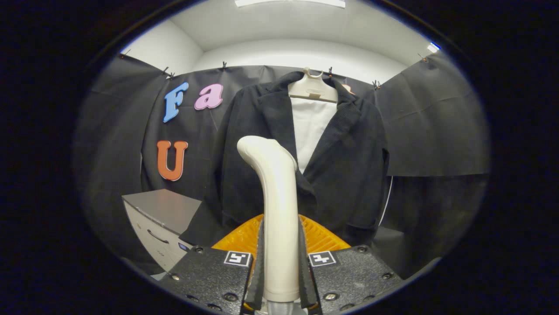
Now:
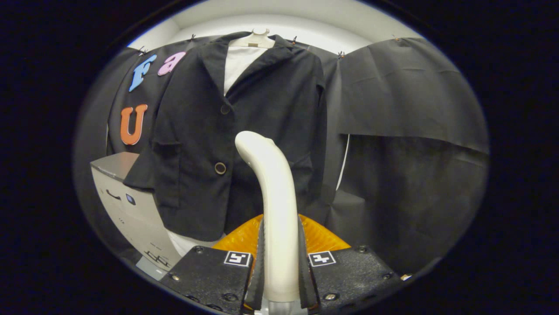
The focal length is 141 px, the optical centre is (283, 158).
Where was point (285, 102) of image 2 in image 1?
[362, 175]
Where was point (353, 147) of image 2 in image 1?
[396, 188]
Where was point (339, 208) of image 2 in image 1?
[379, 242]
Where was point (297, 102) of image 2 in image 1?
[370, 173]
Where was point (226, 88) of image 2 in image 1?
[302, 161]
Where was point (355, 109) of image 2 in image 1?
[399, 149]
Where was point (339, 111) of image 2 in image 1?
hidden
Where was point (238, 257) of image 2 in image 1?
on the gripper
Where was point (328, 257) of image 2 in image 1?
on the gripper
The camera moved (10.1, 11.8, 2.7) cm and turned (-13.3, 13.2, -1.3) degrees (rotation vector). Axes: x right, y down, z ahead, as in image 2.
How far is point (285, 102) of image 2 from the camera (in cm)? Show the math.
In image 1: (362, 175)
Lens distortion: too large to triangulate
Depth by eye: about 28.5 cm
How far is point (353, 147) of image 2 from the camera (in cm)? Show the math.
In image 1: (396, 188)
Lens distortion: too large to triangulate
Depth by eye: about 78.8 cm
